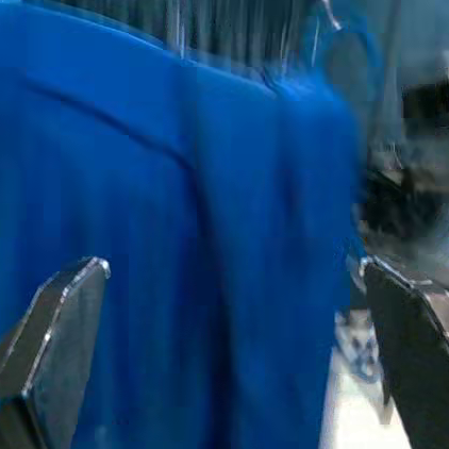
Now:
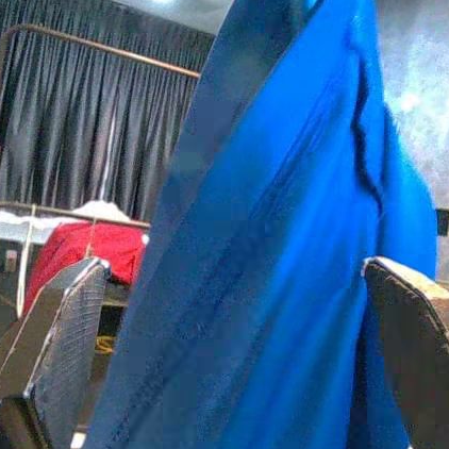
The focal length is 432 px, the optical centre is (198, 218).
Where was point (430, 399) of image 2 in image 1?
on the gripper
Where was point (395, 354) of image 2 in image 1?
on the gripper
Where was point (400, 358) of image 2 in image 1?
on the gripper
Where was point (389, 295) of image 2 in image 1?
on the gripper
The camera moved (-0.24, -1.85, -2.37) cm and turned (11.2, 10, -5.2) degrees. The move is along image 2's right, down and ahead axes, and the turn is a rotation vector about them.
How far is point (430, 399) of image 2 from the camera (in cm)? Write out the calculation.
Same point in image 1: it moves with the camera, so can't triangulate
Depth by eye ~ 7.8 cm
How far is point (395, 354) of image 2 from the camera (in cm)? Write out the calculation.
Same point in image 1: it moves with the camera, so can't triangulate
Depth by eye ~ 9.3 cm
